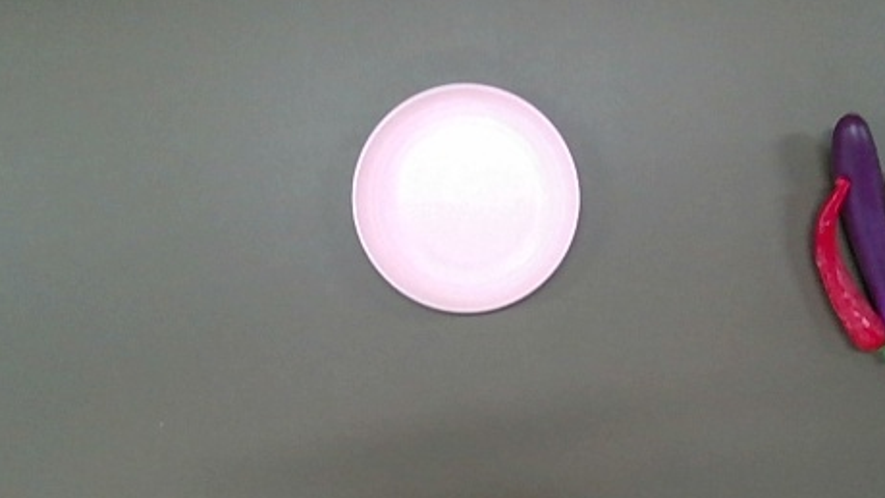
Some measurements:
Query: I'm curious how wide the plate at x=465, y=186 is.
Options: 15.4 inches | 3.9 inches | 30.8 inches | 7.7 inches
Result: 7.7 inches
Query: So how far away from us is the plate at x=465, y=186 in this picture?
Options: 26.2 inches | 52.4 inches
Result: 26.2 inches
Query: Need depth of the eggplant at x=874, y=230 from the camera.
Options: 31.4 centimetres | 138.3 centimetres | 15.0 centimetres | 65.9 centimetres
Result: 65.9 centimetres
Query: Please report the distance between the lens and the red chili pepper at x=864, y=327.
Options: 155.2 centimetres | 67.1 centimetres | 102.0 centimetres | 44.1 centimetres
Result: 67.1 centimetres
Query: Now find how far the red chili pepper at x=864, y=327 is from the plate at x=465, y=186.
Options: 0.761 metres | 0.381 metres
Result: 0.381 metres
